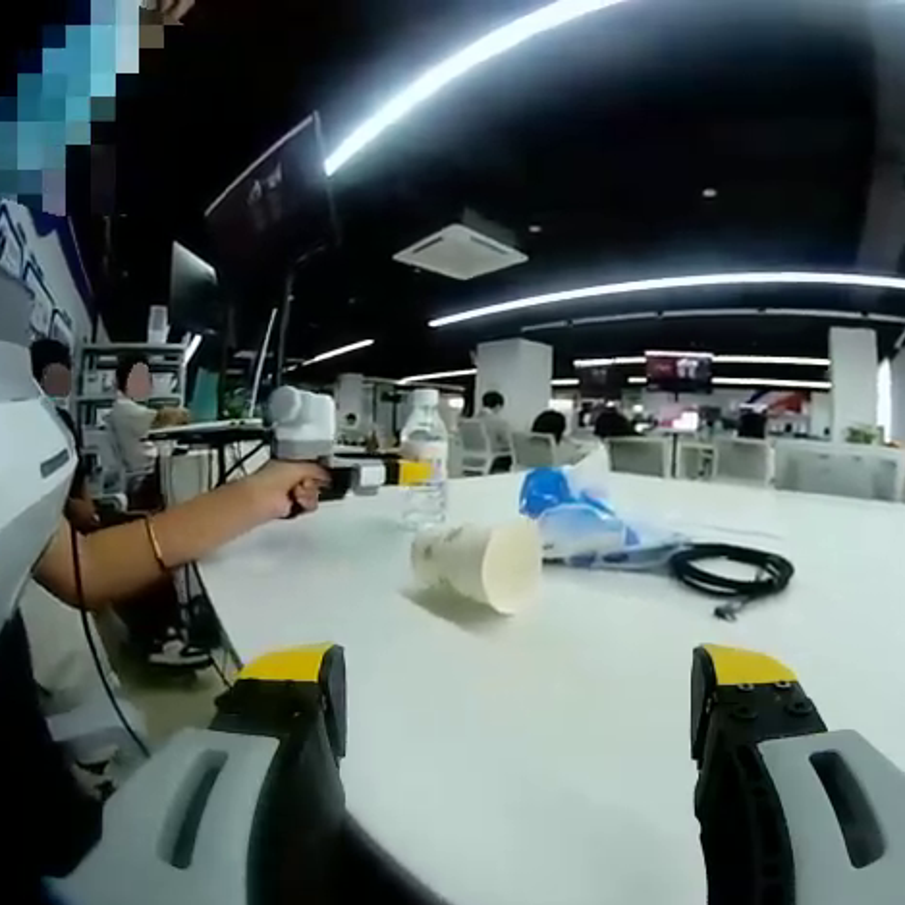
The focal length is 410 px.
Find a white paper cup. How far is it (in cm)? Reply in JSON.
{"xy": [487, 564], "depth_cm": 27.9}
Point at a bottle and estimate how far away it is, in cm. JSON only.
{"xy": [423, 438], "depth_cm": 50.9}
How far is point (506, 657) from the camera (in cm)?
23.7
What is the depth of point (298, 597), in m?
0.297
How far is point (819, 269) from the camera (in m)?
3.067
